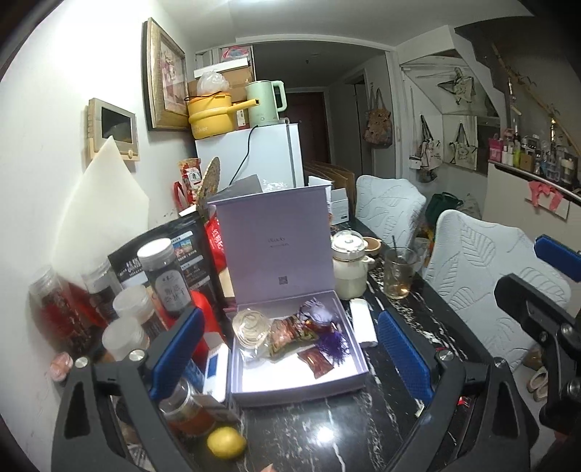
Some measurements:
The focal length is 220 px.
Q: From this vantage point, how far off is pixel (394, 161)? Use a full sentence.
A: The photo places pixel (394, 161) at a depth of 194.6cm.
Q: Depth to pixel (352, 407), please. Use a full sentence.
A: The range from the camera to pixel (352, 407) is 29.0cm.
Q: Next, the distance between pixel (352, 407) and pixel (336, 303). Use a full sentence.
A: The 3D distance between pixel (352, 407) and pixel (336, 303) comes to 23.5cm.
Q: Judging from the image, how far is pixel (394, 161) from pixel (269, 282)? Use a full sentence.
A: The vector from pixel (394, 161) to pixel (269, 282) has a length of 205.9cm.
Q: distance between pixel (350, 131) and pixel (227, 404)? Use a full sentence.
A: The actual distance between pixel (350, 131) and pixel (227, 404) is close to 358.7cm.
